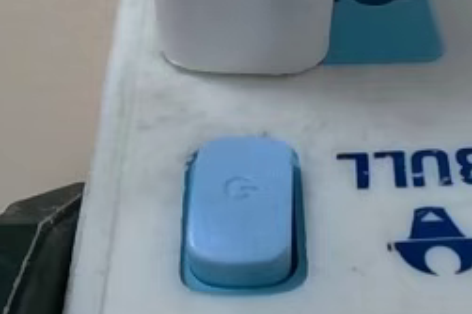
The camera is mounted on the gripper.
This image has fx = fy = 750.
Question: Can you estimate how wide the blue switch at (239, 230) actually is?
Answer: 1.0 cm.

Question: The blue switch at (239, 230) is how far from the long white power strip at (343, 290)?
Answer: 1.1 cm.

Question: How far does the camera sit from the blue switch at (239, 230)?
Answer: 7.1 cm.

